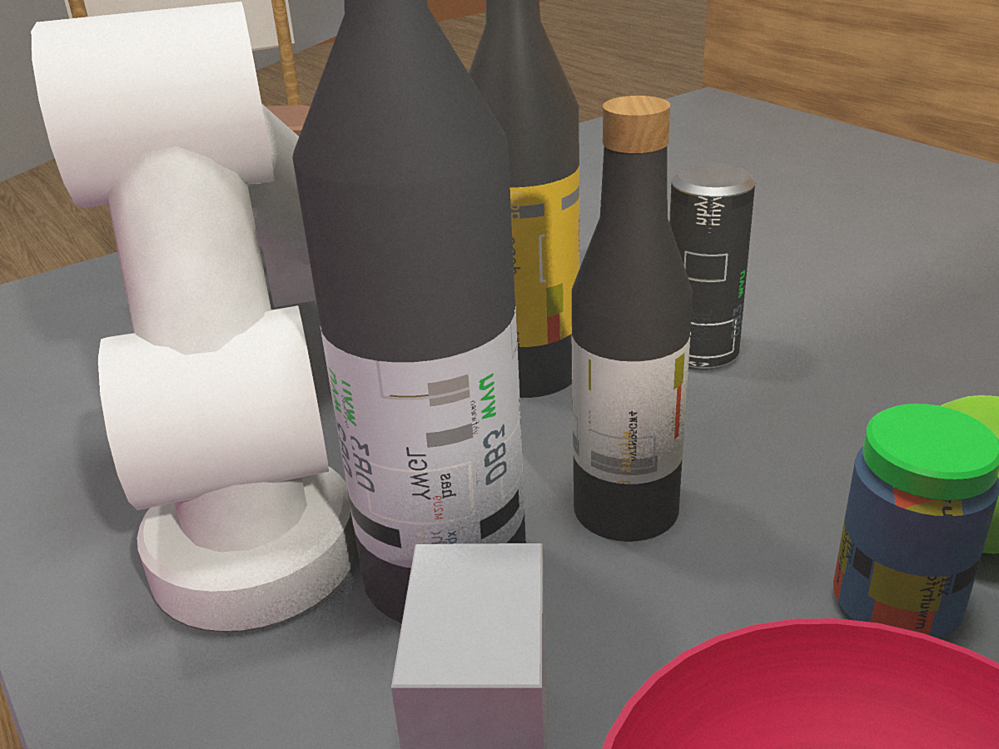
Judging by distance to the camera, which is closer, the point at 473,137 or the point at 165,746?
the point at 473,137

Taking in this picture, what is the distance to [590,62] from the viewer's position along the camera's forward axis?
4458mm

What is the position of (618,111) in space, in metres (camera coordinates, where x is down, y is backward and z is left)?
(-0.116, -0.428, -0.052)

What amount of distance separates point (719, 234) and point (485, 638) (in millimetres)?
349

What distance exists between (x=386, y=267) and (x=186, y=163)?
0.129 m

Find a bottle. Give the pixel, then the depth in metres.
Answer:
(630, 337), 0.463 metres

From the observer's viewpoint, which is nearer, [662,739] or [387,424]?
[662,739]

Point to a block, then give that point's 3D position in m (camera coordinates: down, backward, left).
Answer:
[473, 649], at (0.102, -0.358, 0.010)

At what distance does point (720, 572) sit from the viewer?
506 mm

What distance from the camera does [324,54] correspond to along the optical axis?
4832 millimetres

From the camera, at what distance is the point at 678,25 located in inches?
196.71

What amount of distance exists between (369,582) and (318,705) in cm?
6.8

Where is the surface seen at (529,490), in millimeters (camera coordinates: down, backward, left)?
(69, -572, -17)

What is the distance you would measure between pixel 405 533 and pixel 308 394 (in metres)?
0.079

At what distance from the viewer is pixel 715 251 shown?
0.624 meters

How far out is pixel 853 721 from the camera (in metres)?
0.400

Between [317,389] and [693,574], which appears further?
[317,389]

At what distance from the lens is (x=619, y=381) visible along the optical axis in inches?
18.78

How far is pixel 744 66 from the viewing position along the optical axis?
1.208 metres
